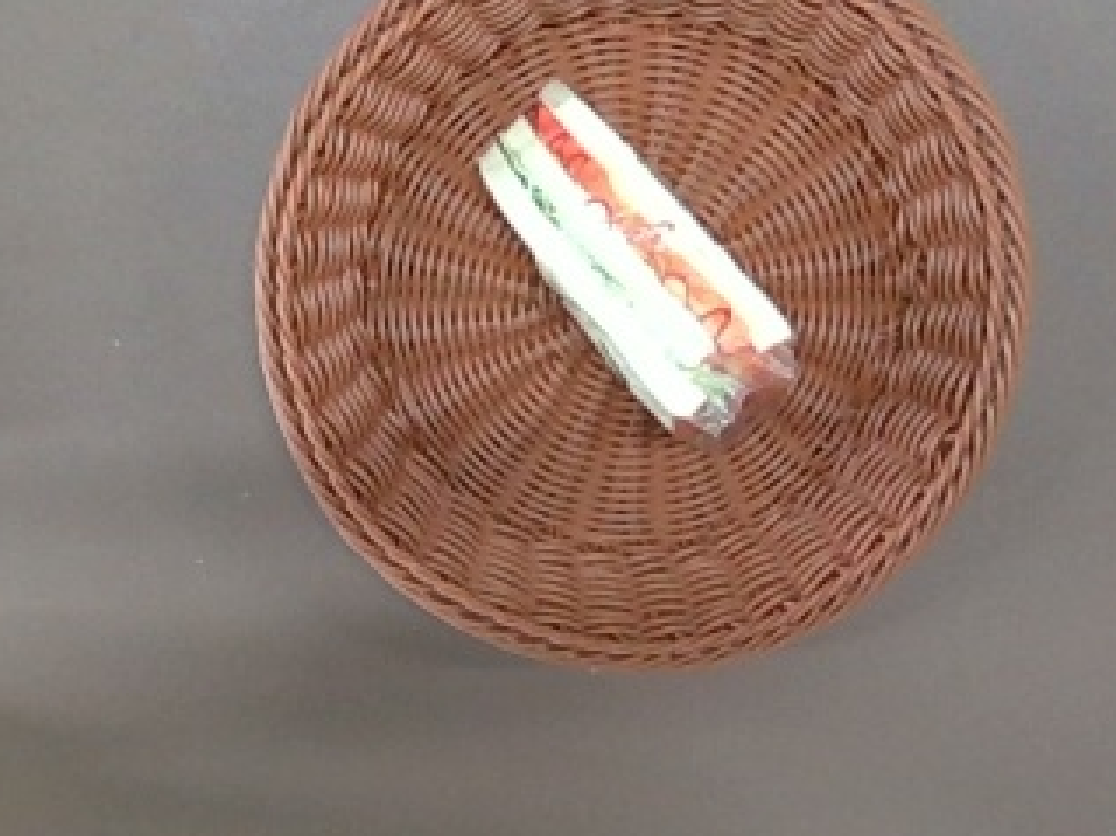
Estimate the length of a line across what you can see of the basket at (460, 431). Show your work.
Actual span ~ 28.9 cm
Edge pixels: (257, 279), (1026, 279)
Apparent span = 1026 - 257 = 769 px
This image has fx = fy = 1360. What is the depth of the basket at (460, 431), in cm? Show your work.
Depth = focal length * actual span / apparent span = 1360 * 28.9 / 769 = 51.1 cm
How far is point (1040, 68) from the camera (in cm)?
54.8
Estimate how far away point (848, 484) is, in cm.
56.0
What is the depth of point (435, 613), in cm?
59.4
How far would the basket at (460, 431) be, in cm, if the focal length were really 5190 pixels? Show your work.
Depth = focal length * actual span / apparent span = 5190 * 28.9 / 769 = 195.0 cm
